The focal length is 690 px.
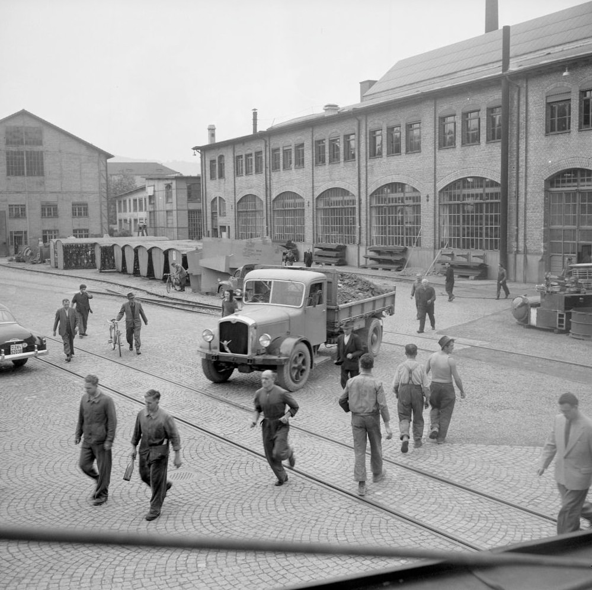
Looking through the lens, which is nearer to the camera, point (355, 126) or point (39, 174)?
point (355, 126)

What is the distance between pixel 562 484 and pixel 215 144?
171ft

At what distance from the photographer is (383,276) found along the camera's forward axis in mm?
36438

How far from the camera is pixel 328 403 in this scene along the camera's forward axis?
1271 centimetres

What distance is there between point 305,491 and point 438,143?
1220 inches

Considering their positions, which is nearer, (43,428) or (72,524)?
(72,524)

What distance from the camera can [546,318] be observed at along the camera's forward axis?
794 inches

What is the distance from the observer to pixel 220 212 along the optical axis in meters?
56.4

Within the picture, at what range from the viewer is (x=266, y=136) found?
163 feet

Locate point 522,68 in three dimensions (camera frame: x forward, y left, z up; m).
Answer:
(31.80, -10.50, 10.52)

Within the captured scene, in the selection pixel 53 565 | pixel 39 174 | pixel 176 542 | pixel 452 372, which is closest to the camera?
pixel 176 542

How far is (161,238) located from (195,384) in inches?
1502

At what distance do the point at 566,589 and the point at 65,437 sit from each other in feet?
30.9

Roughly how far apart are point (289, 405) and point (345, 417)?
3.11 meters

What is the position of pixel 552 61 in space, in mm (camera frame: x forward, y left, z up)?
(30125, -11271, 10256)

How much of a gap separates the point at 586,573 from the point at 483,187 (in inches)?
1321

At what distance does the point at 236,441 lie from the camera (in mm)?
10516

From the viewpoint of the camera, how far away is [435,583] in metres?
2.72

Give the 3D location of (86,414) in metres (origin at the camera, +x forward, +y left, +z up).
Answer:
(8.43, 2.57, -1.47)

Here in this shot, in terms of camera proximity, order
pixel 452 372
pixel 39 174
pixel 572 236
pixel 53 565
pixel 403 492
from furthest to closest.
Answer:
pixel 39 174 → pixel 572 236 → pixel 452 372 → pixel 403 492 → pixel 53 565

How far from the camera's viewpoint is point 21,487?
8.72 m

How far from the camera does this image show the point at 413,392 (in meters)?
9.95

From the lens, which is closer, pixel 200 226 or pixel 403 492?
pixel 403 492
